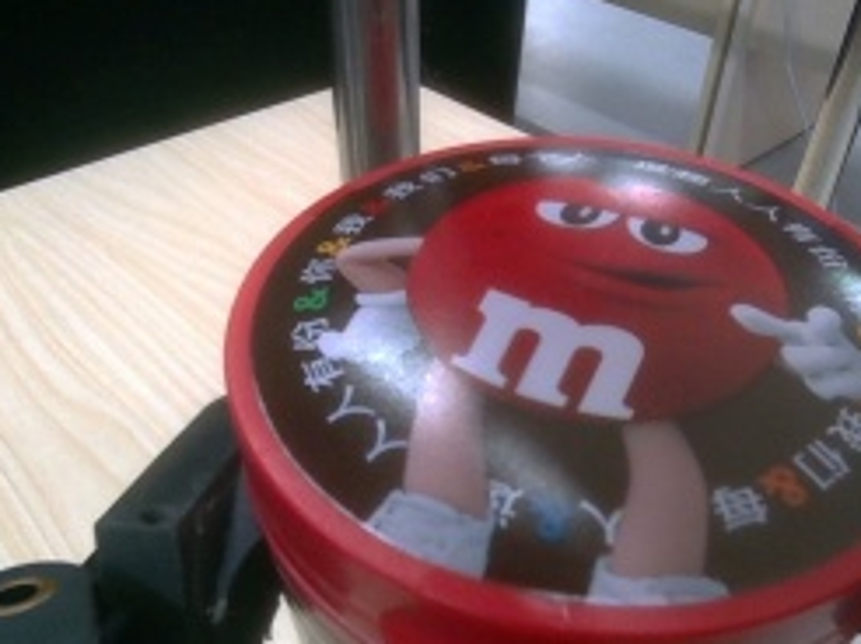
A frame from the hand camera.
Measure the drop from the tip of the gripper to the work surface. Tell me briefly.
The tool tip's height over the work surface is 0.158m.
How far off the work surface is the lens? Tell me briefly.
The lens's height over the work surface is 0.238m.
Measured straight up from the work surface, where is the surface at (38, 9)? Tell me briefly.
Relative to the work surface, the height of the surface at (38, 9) is 0.050m.
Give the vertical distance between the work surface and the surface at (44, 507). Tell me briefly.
Measured up from the work surface, the surface at (44, 507) is at 0.000m.
